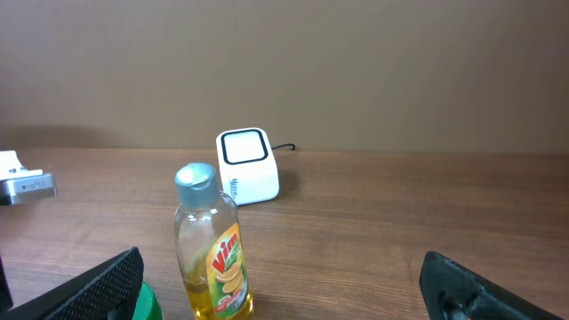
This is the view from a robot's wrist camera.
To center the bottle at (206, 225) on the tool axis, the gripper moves 0.060 meters to the left and 0.072 meters down.
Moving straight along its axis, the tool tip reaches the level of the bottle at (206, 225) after 0.114 meters.
